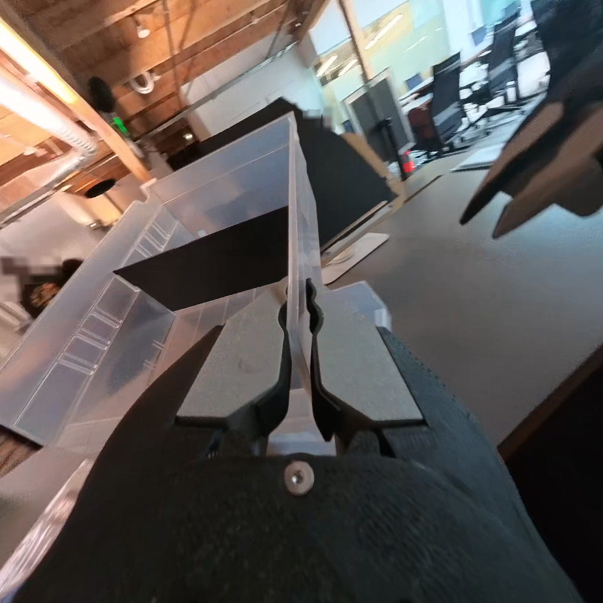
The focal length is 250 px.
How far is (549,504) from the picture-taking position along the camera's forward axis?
0.191 meters

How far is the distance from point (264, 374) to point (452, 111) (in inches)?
135.77

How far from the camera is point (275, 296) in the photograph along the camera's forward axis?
0.364ft

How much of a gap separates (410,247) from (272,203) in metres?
0.375

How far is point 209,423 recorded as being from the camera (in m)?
0.063

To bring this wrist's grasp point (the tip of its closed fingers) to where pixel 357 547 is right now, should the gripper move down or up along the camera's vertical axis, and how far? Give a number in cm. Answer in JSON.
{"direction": "down", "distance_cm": 5.6}

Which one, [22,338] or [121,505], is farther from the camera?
[22,338]

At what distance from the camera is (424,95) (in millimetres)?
3138

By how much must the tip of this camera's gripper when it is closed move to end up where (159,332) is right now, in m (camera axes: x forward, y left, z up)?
(0.129, 0.157, -0.049)

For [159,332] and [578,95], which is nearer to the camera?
[578,95]

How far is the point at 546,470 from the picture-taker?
0.673ft

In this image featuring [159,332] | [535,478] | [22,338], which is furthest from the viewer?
[159,332]

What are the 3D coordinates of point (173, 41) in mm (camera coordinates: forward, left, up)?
(3976, 2016, 4085)

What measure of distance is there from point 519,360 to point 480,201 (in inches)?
7.27

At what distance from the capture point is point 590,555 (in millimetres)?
165

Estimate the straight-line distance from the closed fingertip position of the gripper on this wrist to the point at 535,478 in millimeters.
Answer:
253

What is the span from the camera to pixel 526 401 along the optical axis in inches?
9.77

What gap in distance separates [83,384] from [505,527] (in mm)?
269

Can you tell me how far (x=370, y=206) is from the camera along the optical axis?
0.586 m

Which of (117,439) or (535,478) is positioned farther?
(535,478)

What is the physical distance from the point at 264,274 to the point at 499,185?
8.78 inches

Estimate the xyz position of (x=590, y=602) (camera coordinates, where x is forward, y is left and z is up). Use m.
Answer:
(0.153, -0.175, -0.182)

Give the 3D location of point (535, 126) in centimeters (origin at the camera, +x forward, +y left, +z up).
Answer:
(20.1, -18.5, 13.9)

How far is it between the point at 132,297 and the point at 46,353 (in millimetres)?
88

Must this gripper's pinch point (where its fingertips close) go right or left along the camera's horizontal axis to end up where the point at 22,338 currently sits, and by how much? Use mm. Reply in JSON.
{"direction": "left", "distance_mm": 200}

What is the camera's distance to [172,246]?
1.108ft

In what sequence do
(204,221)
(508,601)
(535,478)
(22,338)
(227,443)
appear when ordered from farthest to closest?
(204,221) > (535,478) > (22,338) > (227,443) > (508,601)
